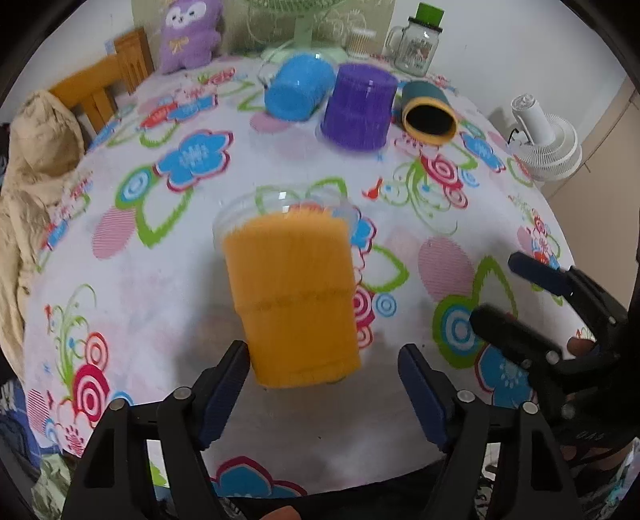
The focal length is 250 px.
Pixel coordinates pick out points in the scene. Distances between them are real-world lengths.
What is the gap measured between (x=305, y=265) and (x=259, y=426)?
0.100m

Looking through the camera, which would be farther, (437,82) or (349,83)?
(437,82)

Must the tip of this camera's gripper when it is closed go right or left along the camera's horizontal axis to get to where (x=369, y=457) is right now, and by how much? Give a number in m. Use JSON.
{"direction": "right", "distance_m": 0.030}

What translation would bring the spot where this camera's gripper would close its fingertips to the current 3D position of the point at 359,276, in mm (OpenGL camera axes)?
(25, 37, -37)

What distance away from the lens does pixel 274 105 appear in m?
0.208

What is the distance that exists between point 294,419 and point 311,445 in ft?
0.065

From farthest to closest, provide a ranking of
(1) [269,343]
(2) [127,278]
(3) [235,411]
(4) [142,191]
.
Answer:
1. (4) [142,191]
2. (2) [127,278]
3. (3) [235,411]
4. (1) [269,343]

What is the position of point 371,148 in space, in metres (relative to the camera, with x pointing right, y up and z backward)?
(0.047, 0.124, -0.208)

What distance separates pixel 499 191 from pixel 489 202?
41 mm

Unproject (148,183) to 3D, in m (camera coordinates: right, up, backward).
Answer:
(-0.168, 0.092, -0.181)

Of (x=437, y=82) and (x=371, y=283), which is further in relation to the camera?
(x=437, y=82)

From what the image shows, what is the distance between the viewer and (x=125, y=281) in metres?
0.144

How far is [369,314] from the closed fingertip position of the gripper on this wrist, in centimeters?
4.3

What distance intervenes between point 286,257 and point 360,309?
78mm

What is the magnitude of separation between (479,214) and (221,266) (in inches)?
9.55

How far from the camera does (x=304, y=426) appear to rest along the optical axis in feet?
0.415

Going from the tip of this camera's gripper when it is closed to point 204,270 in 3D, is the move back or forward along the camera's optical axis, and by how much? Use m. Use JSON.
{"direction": "forward", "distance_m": 0.026}

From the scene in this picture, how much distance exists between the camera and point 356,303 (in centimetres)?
16.0

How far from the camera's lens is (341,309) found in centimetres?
10.6

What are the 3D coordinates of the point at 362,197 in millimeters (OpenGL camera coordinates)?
(33, 68, -195)

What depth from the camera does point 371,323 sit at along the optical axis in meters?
0.156

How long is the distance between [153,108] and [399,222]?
38.7 cm

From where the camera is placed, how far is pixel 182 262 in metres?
0.156

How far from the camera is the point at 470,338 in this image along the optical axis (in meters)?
0.158

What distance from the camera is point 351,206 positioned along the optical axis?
190mm

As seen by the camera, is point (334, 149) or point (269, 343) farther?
point (334, 149)

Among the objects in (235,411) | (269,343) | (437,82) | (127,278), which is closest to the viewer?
(269,343)
